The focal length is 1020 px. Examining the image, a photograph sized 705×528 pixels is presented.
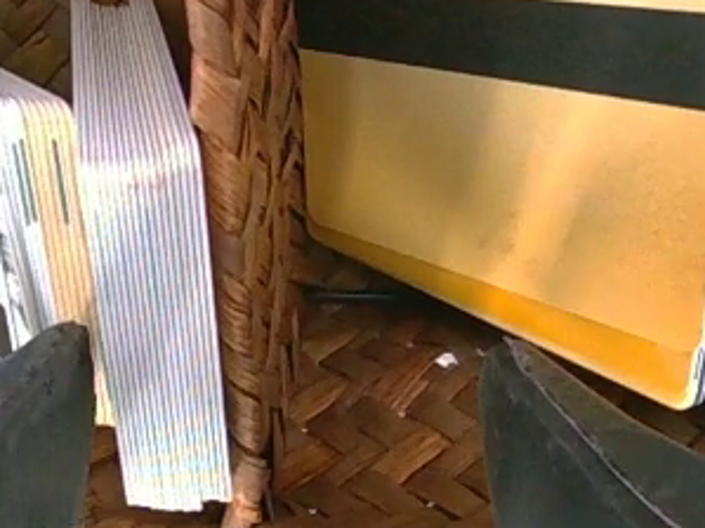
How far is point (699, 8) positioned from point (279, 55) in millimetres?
64

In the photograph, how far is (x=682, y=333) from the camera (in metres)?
0.150

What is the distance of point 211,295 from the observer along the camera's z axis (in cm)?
13.7

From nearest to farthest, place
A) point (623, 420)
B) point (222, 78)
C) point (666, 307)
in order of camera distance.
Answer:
point (623, 420)
point (222, 78)
point (666, 307)

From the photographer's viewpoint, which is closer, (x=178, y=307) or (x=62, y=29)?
(x=178, y=307)

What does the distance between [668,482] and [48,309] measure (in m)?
0.093

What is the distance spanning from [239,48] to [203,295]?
0.033m

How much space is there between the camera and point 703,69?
0.447 feet

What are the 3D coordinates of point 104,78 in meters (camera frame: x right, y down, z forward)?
(-0.036, -0.027, 0.147)

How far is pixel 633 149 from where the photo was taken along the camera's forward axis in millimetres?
148

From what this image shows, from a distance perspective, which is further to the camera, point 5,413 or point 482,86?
point 482,86

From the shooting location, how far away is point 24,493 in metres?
0.111

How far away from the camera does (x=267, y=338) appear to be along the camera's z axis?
0.158 meters

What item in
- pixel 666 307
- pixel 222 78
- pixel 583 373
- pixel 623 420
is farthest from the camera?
pixel 583 373

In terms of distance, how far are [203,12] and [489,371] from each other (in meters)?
0.060

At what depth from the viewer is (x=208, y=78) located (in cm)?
12.6

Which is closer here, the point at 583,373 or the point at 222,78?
the point at 222,78

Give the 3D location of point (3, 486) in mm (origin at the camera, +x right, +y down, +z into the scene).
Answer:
(-36, 23, 103)

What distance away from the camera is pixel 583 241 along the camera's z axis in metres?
0.159

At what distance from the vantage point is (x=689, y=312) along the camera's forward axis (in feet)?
0.486

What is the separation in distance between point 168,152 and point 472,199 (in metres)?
0.062

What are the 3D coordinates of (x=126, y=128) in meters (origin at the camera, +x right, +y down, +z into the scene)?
(-0.030, -0.018, 0.134)
